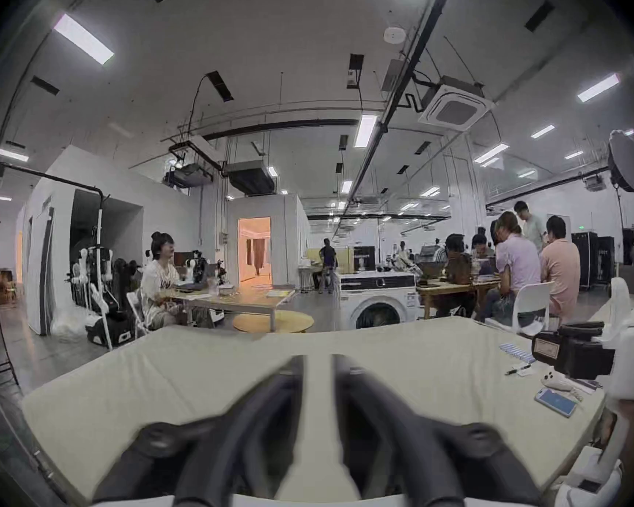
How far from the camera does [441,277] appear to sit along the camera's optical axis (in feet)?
5.563

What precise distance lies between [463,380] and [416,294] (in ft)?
3.335

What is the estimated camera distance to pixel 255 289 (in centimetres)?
160.2

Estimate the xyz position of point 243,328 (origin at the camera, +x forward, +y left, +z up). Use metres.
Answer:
(1.565, 0.602, -0.612)

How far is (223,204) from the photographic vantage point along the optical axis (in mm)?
6053

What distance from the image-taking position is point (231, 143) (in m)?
5.871

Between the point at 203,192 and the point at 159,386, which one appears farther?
the point at 203,192

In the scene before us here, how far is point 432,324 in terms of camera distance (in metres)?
1.086

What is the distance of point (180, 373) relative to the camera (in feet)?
1.862

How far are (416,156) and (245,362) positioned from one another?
923.7cm

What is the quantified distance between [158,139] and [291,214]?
5398 mm

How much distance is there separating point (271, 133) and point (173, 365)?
7122 millimetres

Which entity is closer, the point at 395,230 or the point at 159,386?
the point at 159,386

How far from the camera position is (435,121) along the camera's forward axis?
2736 millimetres

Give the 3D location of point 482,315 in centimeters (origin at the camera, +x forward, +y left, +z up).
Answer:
(139.5, -144.8, -52.0)

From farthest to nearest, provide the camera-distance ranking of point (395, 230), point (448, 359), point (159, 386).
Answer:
point (395, 230) → point (448, 359) → point (159, 386)

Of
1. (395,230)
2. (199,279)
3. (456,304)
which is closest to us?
(456,304)

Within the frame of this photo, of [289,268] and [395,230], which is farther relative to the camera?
[395,230]

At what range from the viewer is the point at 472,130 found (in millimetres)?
4949

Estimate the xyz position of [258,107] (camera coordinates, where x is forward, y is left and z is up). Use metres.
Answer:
(4.717, 1.580, 4.022)

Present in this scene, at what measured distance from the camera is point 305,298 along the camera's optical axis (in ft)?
17.233

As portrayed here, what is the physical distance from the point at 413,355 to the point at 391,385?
24.6 centimetres

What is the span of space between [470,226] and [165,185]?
8.830m
